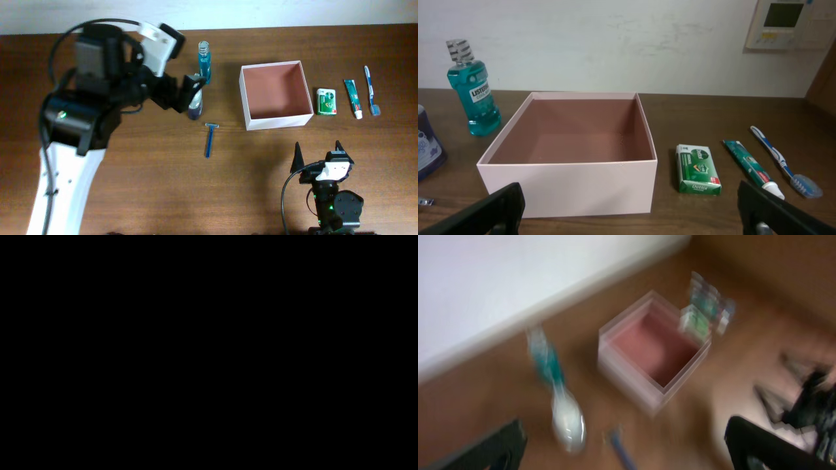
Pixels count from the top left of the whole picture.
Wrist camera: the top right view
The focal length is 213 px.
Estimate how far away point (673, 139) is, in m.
0.43
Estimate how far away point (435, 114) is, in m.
0.49
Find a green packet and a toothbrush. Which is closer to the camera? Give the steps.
Green packet: at (698, 171), depth: about 31.2 cm
Toothbrush: at (779, 162), depth: about 36.3 cm
Compare the depths: 31.2 < 36.3
Closer: green packet
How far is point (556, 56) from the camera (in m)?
0.58
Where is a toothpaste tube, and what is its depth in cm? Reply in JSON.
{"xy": [750, 168], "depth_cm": 33.7}
